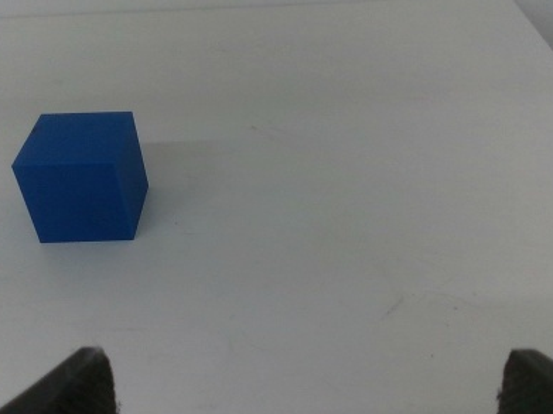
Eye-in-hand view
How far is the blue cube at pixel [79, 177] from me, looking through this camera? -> The distance from the camera to the blue cube at pixel [79, 177] comes out to 12.6 inches.
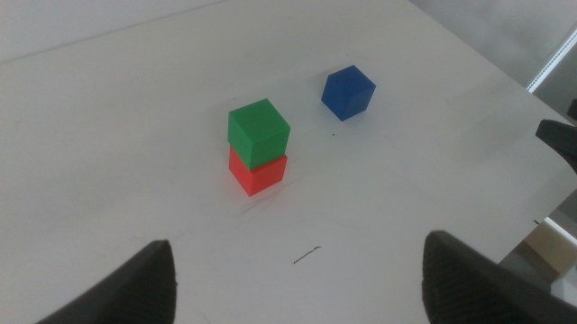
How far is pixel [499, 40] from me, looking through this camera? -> The distance from the camera to pixel [499, 40] comes out to 34.7 inches.
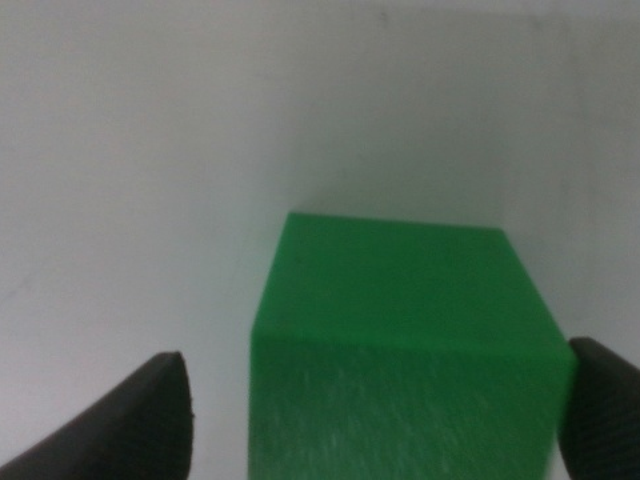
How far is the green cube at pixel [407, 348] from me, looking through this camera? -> The distance from the camera to the green cube at pixel [407, 348] comes out to 3.8 inches.
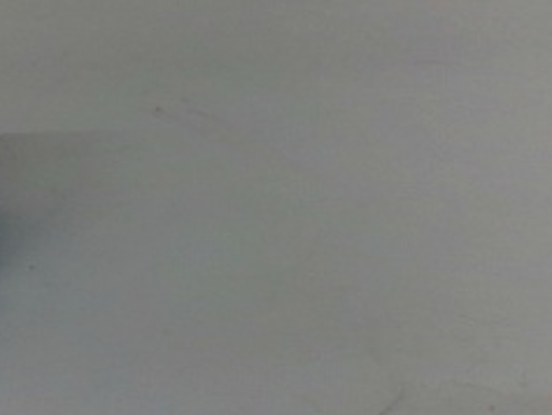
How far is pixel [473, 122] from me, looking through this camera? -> The distance from the camera to pixel [473, 122] comes out to 16.8 inches.
